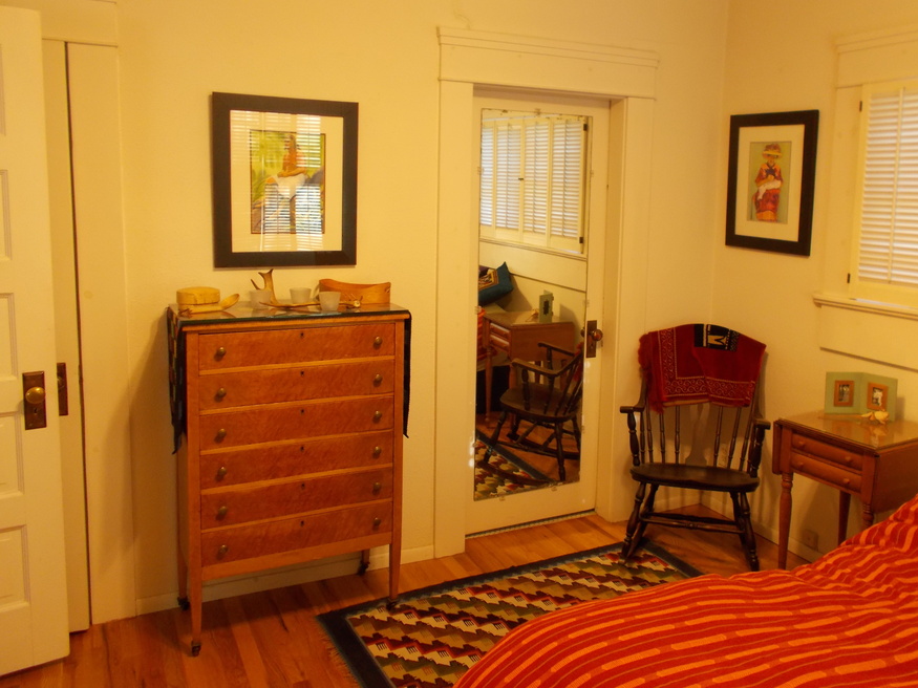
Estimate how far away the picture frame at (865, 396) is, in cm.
303.8
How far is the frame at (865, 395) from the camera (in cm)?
303.8
